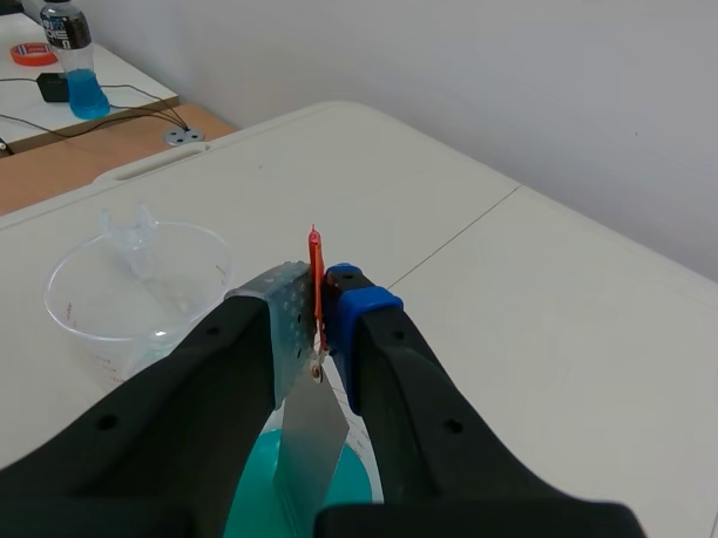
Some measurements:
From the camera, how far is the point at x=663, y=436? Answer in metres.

0.32 metres

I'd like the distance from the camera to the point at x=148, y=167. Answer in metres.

0.48 metres

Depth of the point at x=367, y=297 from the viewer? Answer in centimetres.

10 centimetres

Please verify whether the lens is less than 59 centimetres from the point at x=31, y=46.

no

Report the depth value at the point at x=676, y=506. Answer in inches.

11 inches

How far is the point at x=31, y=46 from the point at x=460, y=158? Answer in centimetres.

112 centimetres

